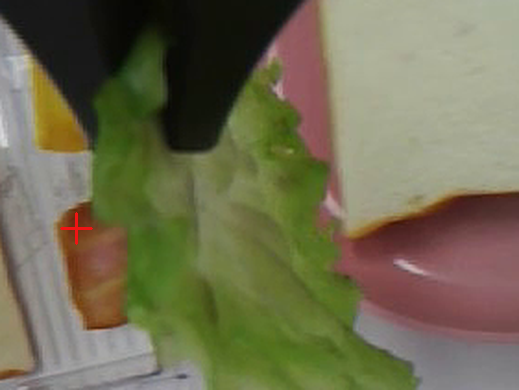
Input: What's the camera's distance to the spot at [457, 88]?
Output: 297 mm
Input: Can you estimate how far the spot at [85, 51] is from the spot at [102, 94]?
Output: 9 mm
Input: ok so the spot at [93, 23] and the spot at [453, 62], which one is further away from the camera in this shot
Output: the spot at [453, 62]
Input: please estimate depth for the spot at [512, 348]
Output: 321 mm
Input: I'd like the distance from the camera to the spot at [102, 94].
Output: 100 mm
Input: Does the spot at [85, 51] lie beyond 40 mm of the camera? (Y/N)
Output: Y
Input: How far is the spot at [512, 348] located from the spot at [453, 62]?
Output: 99 mm
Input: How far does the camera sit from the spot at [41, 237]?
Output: 408 mm
